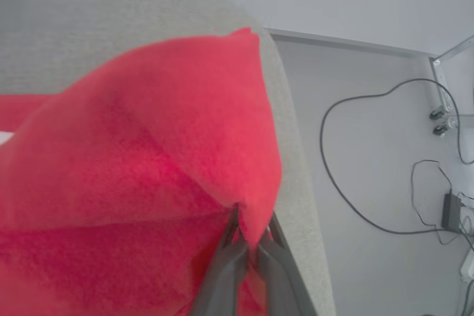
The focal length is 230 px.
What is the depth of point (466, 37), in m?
0.611
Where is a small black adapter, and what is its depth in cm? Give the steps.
Position in the image: (452, 203)
Edge pixels: (450, 230), (451, 193)
Size in the image = sqrt((451 - 450)**2 + (230 - 193)**2) = 37 px
True size ~ 10.8 cm
Depth = focal length * true size / size in the image = 230 * 10.8 / 37 = 67.1 cm
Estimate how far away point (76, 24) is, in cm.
21.4
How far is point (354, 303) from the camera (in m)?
0.562
